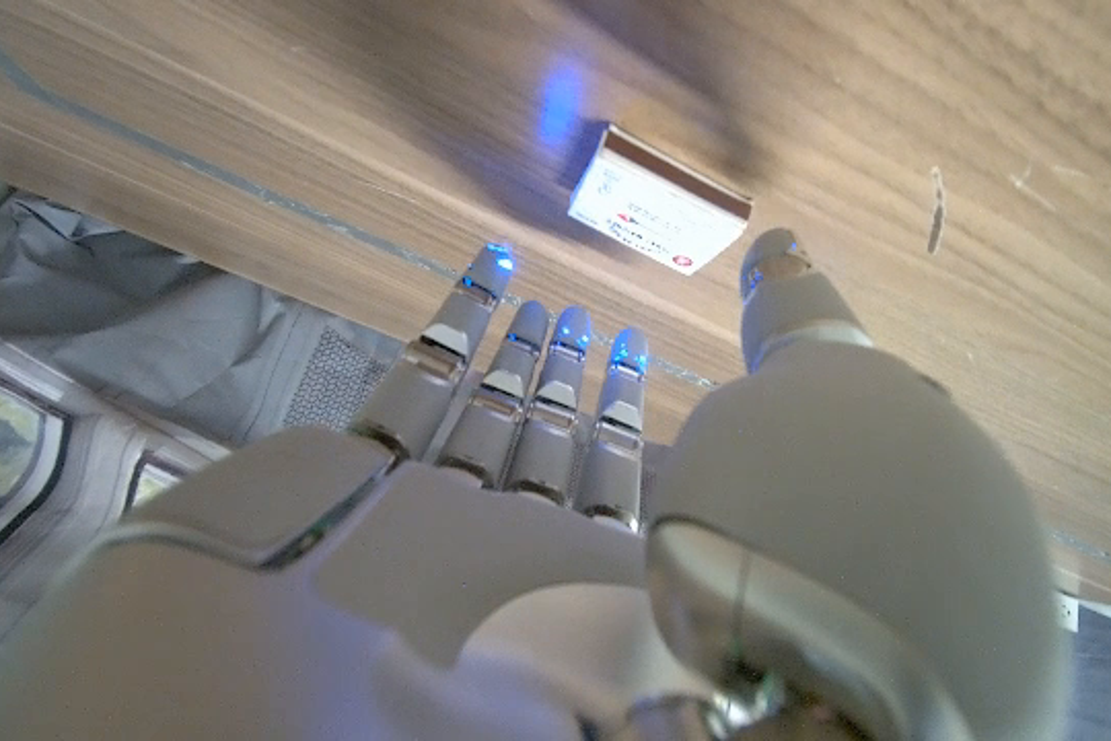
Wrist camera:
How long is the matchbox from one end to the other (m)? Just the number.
0.054

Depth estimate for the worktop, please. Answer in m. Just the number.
0.171

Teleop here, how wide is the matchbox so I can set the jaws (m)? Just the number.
0.033

